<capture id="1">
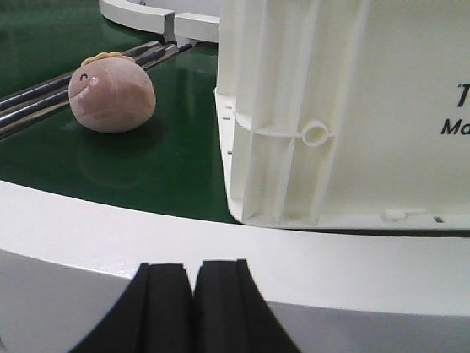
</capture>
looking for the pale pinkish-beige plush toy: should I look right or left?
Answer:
left
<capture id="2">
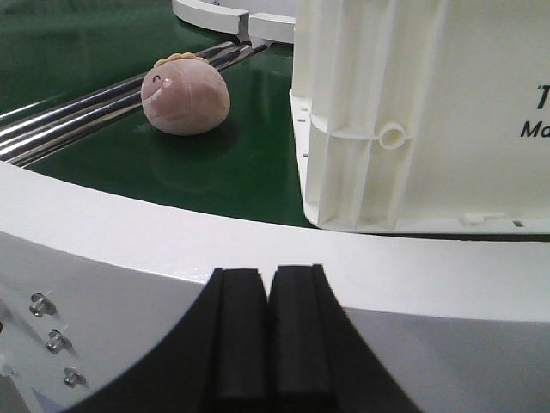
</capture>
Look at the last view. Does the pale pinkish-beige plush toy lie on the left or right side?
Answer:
left
